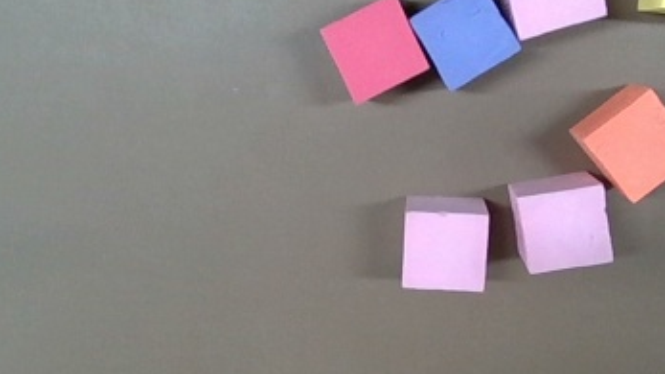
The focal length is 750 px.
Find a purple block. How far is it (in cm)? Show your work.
Location: (558, 211)
Opposite edges: (516, 229), (606, 216)
Size in pixels = sqrt((606 - 516)**2 + (229 - 216)**2) = 91 px
Actual size ~ 6.6 cm
Distance from the camera = focal length * actual size / size in pixels = 750 * 6.6 / 91 = 54.4 cm
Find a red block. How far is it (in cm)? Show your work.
Location: (374, 48)
Opposite edges: (357, 12), (394, 86)
Size in pixels = sqrt((394 - 357)**2 + (86 - 12)**2) = 83 px
Actual size ~ 5.9 cm
Distance from the camera = focal length * actual size / size in pixels = 750 * 5.9 / 83 = 53.3 cm
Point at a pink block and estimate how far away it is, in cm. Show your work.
Location: (447, 227)
Opposite edges: (405, 244), (487, 244)
Size in pixels = 487 - 405 = 82 px
Actual size ~ 6.2 cm
Distance from the camera = focal length * actual size / size in pixels = 750 * 6.2 / 82 = 56.7 cm
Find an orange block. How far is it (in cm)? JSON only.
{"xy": [631, 137], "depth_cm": 53.6}
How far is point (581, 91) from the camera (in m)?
0.59
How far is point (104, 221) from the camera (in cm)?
62.8
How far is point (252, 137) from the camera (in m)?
0.61
